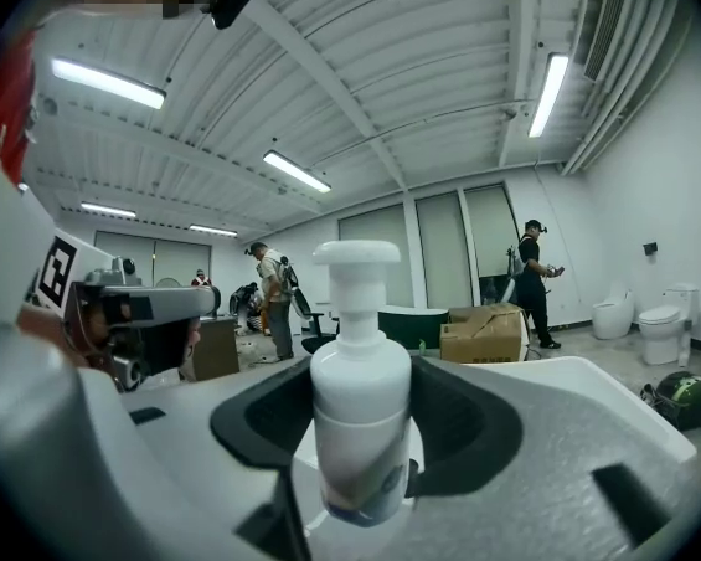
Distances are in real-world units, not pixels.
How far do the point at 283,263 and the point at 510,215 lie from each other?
11.582ft

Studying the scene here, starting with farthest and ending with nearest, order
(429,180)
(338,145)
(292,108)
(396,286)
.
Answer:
(396,286) > (429,180) > (338,145) > (292,108)

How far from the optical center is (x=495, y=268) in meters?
2.47

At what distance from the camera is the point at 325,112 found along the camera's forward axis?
1.63 meters

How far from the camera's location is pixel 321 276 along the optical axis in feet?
14.36

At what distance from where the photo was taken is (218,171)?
7.147 feet

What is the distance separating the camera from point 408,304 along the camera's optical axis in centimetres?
336.6

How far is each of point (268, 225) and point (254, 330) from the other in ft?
9.71

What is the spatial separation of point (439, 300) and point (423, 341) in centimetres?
109.2

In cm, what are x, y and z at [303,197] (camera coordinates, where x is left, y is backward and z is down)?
(99.5, -363.0, -170.2)

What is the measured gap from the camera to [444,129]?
1.81 m

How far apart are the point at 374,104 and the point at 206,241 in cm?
612.4

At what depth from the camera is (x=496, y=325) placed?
140.9 cm

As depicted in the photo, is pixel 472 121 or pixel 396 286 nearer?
pixel 472 121

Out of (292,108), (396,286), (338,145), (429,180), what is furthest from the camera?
(396,286)

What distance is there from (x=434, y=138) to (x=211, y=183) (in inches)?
147.57

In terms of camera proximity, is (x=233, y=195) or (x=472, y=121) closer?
(x=472, y=121)

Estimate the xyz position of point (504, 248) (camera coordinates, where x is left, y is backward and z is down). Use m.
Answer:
(-2.410, -2.384, -0.469)

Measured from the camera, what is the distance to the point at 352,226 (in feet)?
13.17

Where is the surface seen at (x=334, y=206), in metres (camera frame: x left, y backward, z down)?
(0.367, -3.934, -1.624)

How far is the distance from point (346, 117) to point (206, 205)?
3701mm

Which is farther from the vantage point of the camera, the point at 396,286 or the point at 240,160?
the point at 396,286

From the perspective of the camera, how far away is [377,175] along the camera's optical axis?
118.15 inches
